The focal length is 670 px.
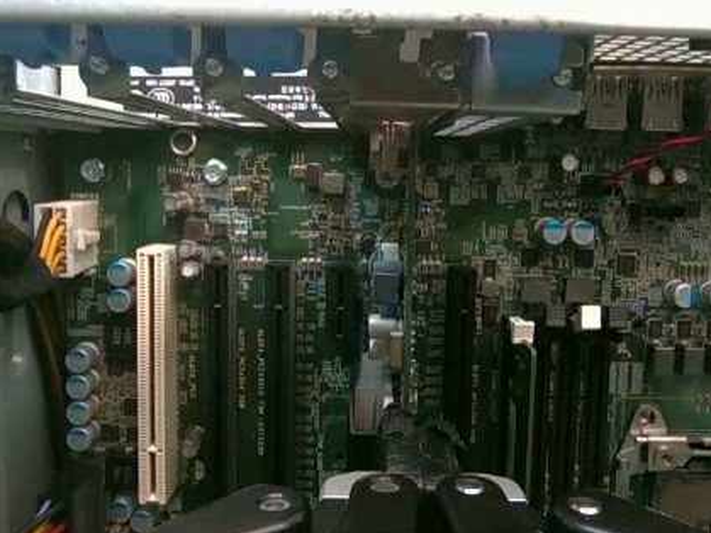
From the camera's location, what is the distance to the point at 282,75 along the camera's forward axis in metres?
0.113

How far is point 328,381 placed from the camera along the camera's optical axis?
23.6cm

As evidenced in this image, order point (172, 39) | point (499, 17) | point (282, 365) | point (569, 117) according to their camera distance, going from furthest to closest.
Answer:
point (282, 365) → point (569, 117) → point (172, 39) → point (499, 17)

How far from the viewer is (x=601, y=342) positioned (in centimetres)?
22.6

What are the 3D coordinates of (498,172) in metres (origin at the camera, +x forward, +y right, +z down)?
(0.224, 0.048, -0.032)

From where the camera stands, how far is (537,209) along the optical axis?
0.226 m

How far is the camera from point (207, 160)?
22.7cm

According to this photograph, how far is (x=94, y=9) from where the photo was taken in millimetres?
76

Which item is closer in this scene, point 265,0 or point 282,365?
point 265,0

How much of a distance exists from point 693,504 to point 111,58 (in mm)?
236

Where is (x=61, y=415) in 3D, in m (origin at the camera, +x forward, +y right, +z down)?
(0.239, -0.102, 0.051)

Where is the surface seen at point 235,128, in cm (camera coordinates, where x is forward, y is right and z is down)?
(21.9, -4.0, -4.6)

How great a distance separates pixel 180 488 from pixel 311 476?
0.046 m

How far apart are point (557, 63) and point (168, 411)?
6.94 inches

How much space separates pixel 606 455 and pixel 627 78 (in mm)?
130

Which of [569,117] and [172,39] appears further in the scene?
[569,117]

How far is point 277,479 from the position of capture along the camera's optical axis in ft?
0.792

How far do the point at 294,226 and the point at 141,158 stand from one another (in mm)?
57

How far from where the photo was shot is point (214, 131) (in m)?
0.225

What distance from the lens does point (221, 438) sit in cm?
23.9

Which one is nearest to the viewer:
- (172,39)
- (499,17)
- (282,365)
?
(499,17)

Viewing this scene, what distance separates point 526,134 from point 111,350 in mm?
160

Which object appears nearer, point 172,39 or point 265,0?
point 265,0
